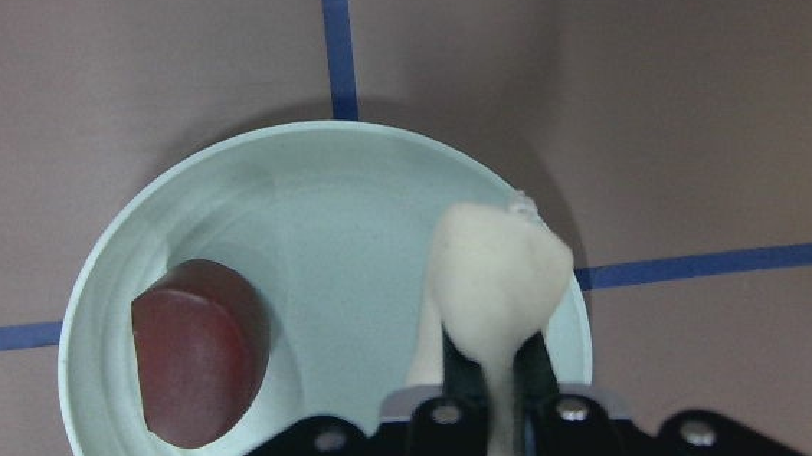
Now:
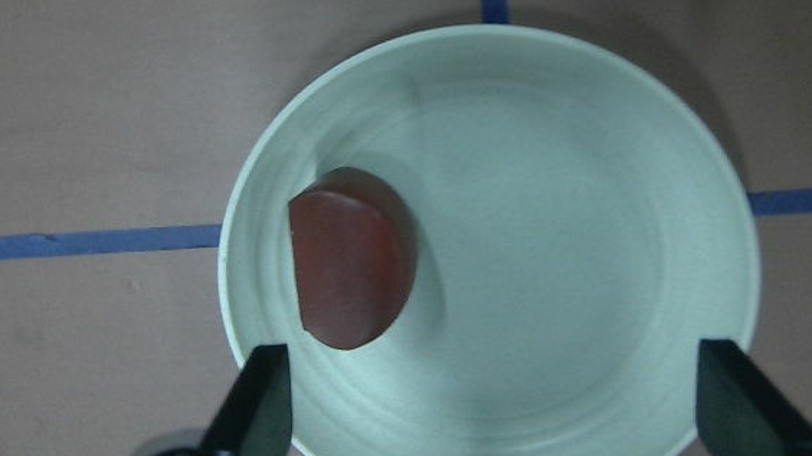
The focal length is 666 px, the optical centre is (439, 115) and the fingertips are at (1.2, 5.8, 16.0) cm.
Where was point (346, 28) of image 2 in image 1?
[198, 119]
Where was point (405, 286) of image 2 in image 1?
[254, 381]
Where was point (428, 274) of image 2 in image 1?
[282, 362]
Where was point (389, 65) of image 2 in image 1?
[237, 158]
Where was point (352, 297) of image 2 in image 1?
[197, 396]
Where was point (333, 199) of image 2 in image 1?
[177, 297]
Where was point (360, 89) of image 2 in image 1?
[209, 182]
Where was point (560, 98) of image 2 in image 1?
[409, 185]
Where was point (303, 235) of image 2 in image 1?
[146, 335]
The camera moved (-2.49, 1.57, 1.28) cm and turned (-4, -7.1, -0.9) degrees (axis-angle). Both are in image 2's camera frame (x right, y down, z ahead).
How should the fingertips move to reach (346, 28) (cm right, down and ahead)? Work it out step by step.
Same point in image 1: (198, 119)
Lens distortion: small
Without the rotation = (198, 119) rotated by (4, 7.1, 0.9) degrees = (288, 70)
Shift in x = 288 - 346 = -58 px
Pixels from centre = 288 - 439 = -151 px
Depth = (focal length * move right - pixels from centre * move ahead) / shift = (666 * (-2.49) - (-151) * 1.28) / (-58) = (-1658.34 - (-193.28)) / (-58) = -1465.06 / (-58) = 25.3 cm
Right of the camera = (x - centre x) * depth / focal length = (346 - 439) * 25.3 / 666 = -3.5 cm
Down from the camera = (y - centre y) * depth / focal length = (28 - 115) * 25.3 / 666 = -3.3 cm
From the fingertips = (right, down, depth) - fingertips = (-3.5, -3.3, 25.3) - (1.2, 5.8, 16.0) = (-4.7, -9.1, 9.3) cm
Between the fingers? no
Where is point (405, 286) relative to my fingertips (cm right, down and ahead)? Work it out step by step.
Same point in image 1: (254, 381)
Lens distortion: small
Without the rotation = (254, 381) rotated by (4, 7.1, 0.9) degrees = (340, 320)
Shift in x = 340 - 405 = -65 px
Pixels from centre = 340 - 439 = -99 px
Depth = (focal length * move right - pixels from centre * move ahead) / shift = (666 * (-2.49) - (-99) * 1.28) / (-65) = (-1658.34 - (-126.72)) / (-65) = -1531.62 / (-65) = 23.6 cm
Right of the camera = (x - centre x) * depth / focal length = (405 - 439) * 23.6 / 666 = -1.2 cm
Down from the camera = (y - centre y) * depth / focal length = (286 - 115) * 23.6 / 666 = 6.1 cm
From the fingertips = (right, down, depth) - fingertips = (-1.2, 6.1, 23.6) - (1.2, 5.8, 16.0) = (-2.4, 0.3, 7.6) cm
Between the fingers? no
